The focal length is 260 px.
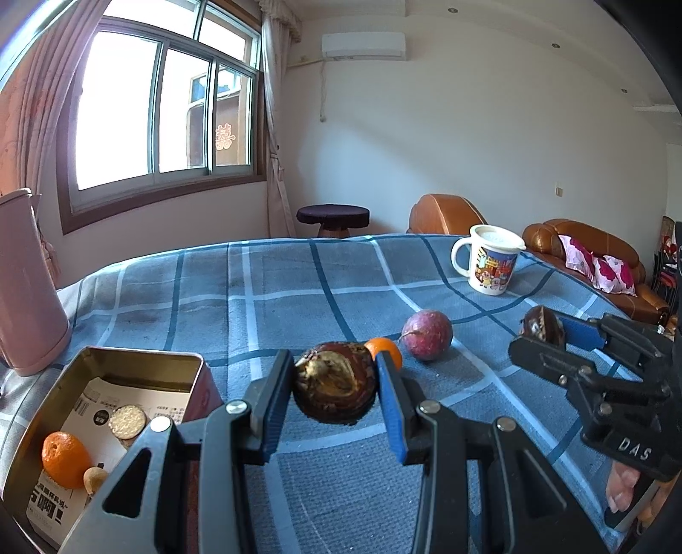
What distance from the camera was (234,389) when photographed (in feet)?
0.662

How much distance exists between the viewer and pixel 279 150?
2.154 m

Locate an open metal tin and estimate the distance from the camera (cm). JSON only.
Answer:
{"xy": [128, 362], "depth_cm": 17.3}

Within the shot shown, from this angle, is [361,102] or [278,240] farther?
[361,102]

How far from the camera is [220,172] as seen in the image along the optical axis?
163.1 cm

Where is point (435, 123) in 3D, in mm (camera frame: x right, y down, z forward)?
(940, -1538, 1891)

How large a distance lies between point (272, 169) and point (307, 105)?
76.5 centimetres

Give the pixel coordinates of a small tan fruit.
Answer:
(96, 477)

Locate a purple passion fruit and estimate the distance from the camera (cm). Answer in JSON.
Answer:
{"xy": [427, 335], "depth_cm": 22.5}

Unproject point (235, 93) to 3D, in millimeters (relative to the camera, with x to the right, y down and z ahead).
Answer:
(-811, -1641, 1575)

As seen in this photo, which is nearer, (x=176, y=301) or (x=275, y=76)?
(x=176, y=301)

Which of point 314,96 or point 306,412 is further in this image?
point 314,96

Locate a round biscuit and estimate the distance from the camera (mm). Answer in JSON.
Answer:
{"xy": [127, 422], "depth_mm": 122}

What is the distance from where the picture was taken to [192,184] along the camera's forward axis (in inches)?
51.38

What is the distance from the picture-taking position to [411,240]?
0.440m

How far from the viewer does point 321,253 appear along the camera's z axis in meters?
0.393

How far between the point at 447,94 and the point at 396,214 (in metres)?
1.346

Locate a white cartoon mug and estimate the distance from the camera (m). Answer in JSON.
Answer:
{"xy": [490, 264], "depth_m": 0.354}

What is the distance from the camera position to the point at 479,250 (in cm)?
36.1

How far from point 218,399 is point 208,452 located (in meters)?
0.144

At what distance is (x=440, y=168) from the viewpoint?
2076mm

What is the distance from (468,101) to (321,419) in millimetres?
2736

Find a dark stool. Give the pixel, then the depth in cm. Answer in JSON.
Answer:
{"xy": [333, 215], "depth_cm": 195.7}
